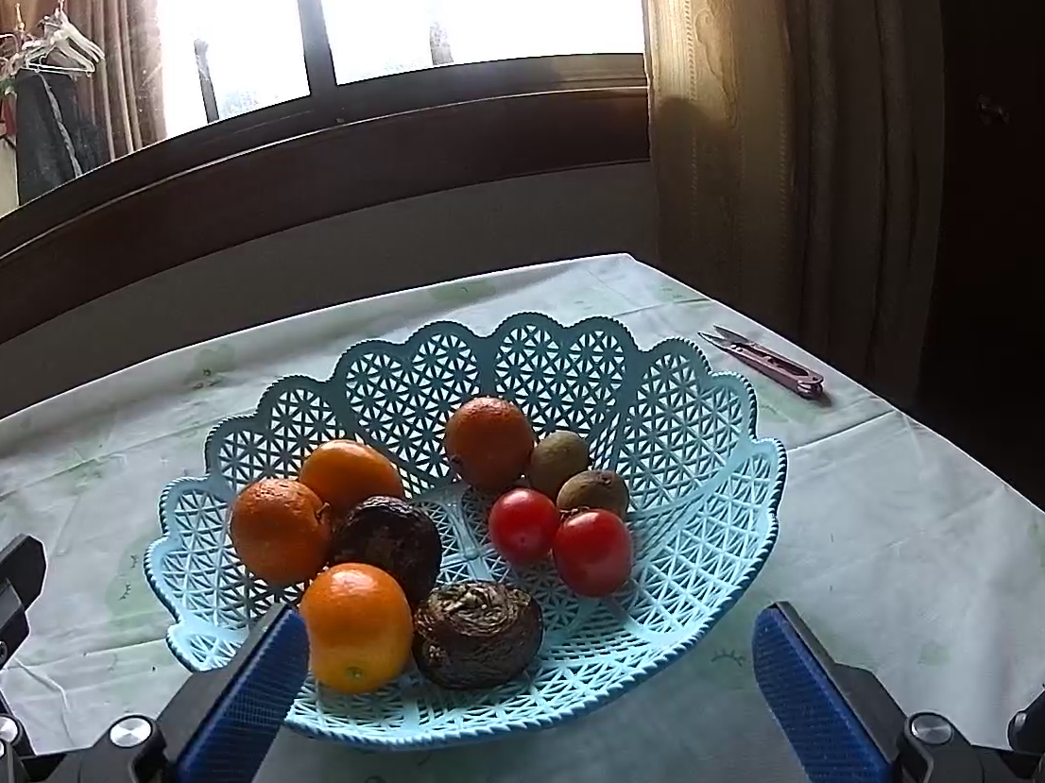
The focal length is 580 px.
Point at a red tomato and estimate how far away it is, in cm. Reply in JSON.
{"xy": [591, 546], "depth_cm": 19.0}
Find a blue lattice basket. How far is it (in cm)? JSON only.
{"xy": [676, 426], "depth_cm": 22.8}
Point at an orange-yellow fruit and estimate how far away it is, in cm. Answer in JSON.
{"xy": [355, 609], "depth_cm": 15.5}
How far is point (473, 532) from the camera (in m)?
0.234
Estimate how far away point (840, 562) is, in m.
0.196
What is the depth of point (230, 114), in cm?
67.1
